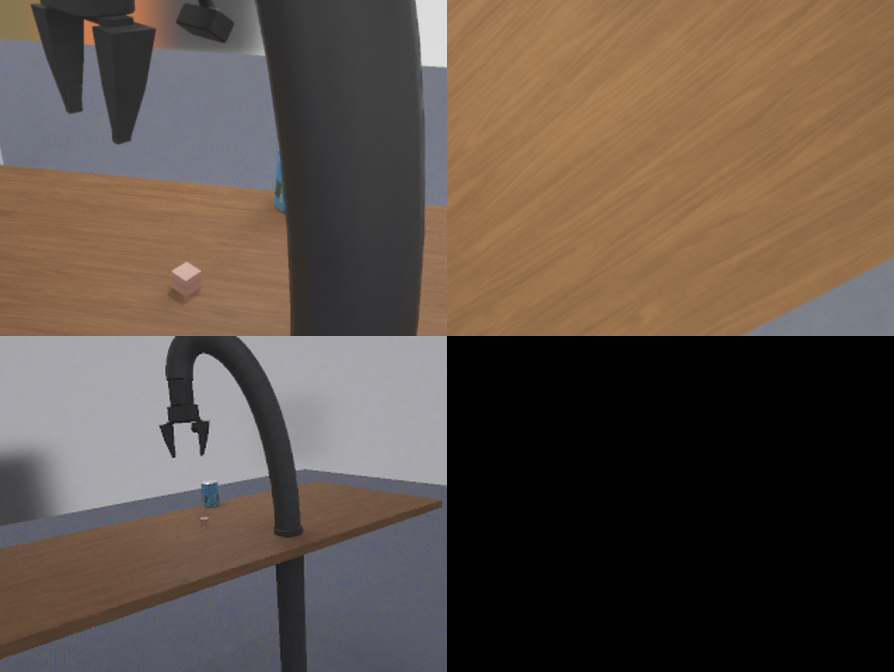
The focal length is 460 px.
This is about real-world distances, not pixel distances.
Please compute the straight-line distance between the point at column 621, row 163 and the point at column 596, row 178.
2.5 centimetres
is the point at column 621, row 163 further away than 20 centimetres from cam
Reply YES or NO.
YES
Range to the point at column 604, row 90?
34.0 centimetres
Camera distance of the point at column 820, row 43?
33.7 centimetres
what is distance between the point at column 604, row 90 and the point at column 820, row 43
15.4 centimetres
